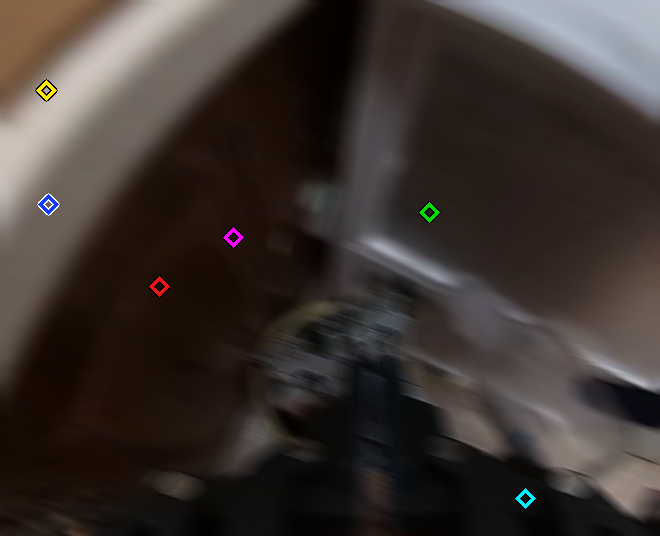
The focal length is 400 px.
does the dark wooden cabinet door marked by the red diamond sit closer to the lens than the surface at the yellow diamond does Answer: no
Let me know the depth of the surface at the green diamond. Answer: From the viewpoint of this photo, the surface at the green diamond is 0.355 m away.
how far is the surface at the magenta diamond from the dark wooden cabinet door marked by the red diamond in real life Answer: The surface at the magenta diamond lies at a distance from the dark wooden cabinet door marked by the red diamond of about 0.095 m.
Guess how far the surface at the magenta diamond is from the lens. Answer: The estimated depth of the surface at the magenta diamond from the camera is 0.315 m.
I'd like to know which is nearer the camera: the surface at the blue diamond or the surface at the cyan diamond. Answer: Of the two, the surface at the blue diamond and the surface at the cyan diamond, the one nearest the camera is the surface at the cyan diamond.
